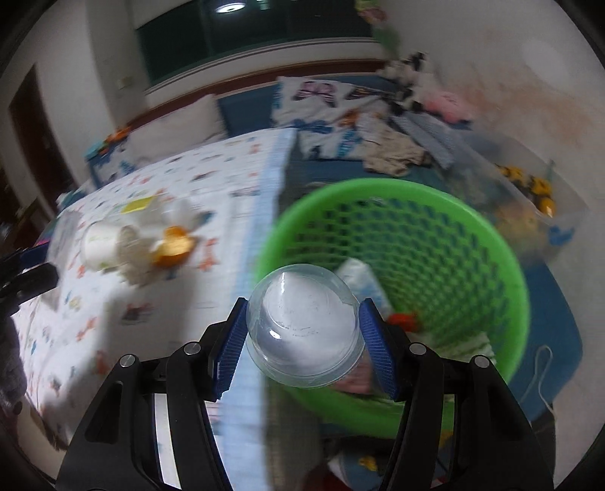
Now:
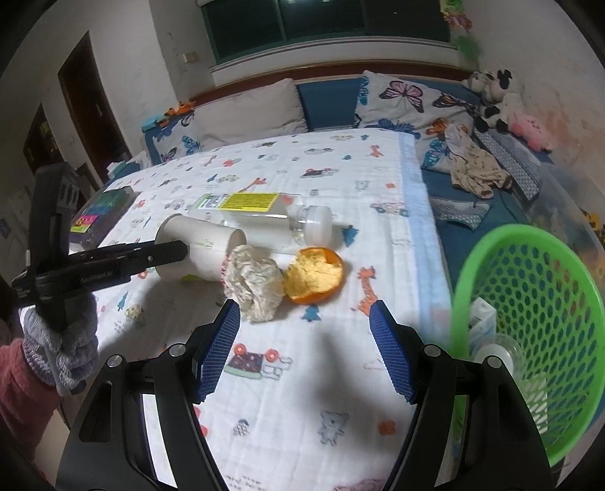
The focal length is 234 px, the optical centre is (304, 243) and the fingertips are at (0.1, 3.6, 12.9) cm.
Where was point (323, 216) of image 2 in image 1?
[179, 204]
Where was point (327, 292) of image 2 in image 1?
[175, 258]
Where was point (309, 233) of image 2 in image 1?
[168, 219]
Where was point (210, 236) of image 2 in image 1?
[110, 232]
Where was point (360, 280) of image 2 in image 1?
[205, 247]
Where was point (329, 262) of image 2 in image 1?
[179, 236]
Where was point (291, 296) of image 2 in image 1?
[154, 263]
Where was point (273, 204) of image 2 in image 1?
[151, 203]
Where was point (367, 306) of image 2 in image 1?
[205, 264]
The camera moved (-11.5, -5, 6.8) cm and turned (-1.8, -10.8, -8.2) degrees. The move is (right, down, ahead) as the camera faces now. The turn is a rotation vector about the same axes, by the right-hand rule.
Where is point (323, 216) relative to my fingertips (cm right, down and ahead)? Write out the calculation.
In image 1: (179, 204)
Lens distortion: too large to triangulate
Depth ≈ 21.4 cm
Right of the camera = (x - centre x) * depth / focal length = (323 - 304) * 21.4 / 234 = 1.7 cm
Down from the camera = (y - centre y) * depth / focal length = (216 - 243) * 21.4 / 234 = -2.5 cm
From the fingertips = (right, down, depth) - fingertips = (1.7, -2.5, 21.4) - (0.1, 3.6, 12.9) = (1.6, -6.1, 8.5) cm
Would closing now pinch that exact spot? no
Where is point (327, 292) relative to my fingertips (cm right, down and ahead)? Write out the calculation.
In image 1: (175, 258)
Lens distortion: too large to triangulate
Depth ≈ 19.1 cm
Right of the camera = (x - centre x) * depth / focal length = (327 - 304) * 19.1 / 234 = 1.9 cm
Down from the camera = (y - centre y) * depth / focal length = (292 - 243) * 19.1 / 234 = 4.0 cm
From the fingertips = (right, down, depth) - fingertips = (1.9, 4.0, 19.1) - (0.1, 3.6, 12.9) = (1.8, 0.4, 6.2) cm
Would closing now pinch that exact spot? no
